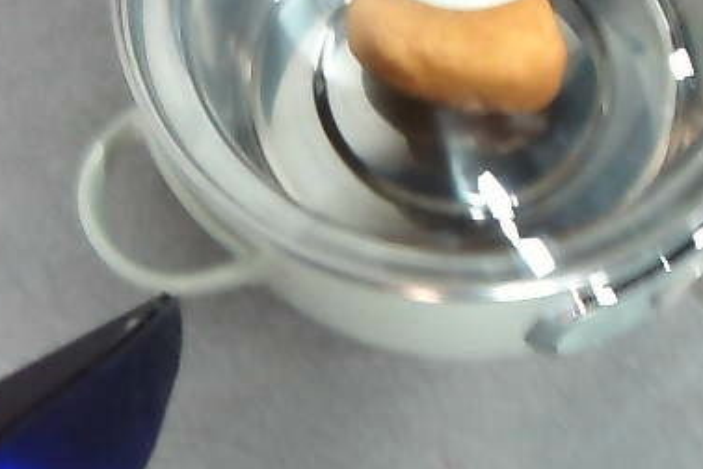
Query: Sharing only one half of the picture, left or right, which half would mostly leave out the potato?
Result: Left
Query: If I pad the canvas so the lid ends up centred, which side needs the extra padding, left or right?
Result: Right
